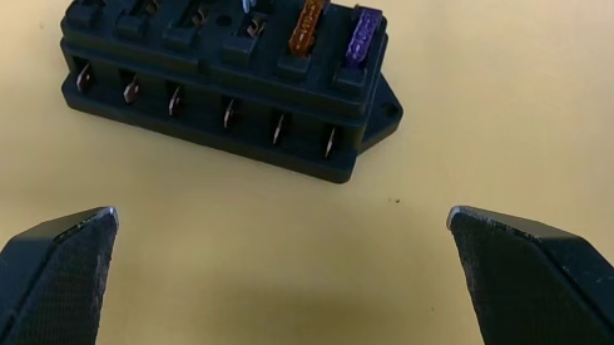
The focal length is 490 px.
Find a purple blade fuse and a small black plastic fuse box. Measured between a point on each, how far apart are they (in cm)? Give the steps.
Purple blade fuse: pixel (370, 16), depth ≈ 13.2 cm
Small black plastic fuse box: pixel (167, 57), depth ≈ 13.5 cm
Difference in the image plane ≈ 5.6 cm
Depth difference = 13.5 - 13.2 = 0.3 cm
Distance = √(difference in the image plane² + depth difference²) = √(5.6² + 0.3²) = 5.6 cm
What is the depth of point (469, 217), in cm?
9.6
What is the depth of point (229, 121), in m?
0.143
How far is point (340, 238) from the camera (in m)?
0.137
